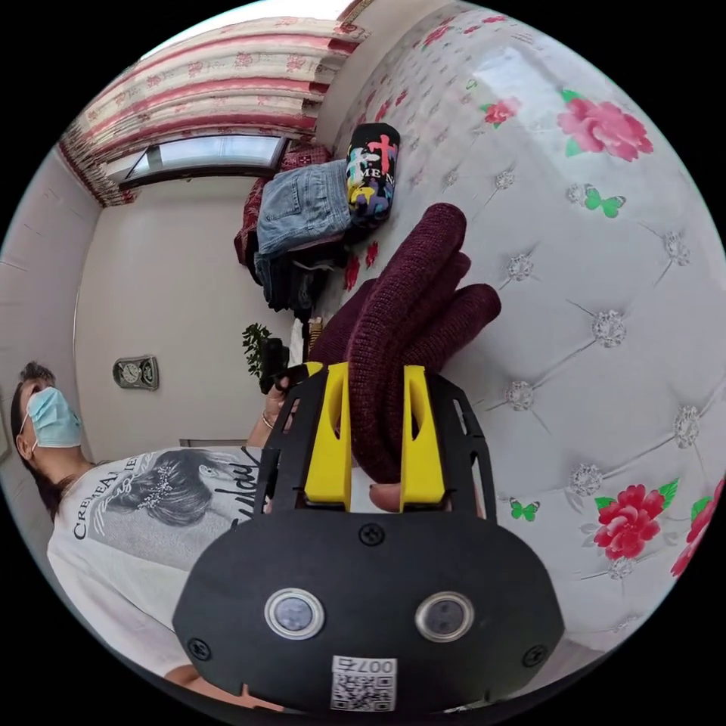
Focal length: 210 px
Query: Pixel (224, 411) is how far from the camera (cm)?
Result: approx. 183.4 centimetres
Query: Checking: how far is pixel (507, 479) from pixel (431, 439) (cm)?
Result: approx. 24.5 centimetres
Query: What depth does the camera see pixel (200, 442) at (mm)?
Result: approx. 1737 millimetres
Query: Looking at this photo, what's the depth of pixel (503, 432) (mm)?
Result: approx. 237 millimetres
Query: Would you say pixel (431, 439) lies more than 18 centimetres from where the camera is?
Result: no
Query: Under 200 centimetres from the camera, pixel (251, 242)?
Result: yes
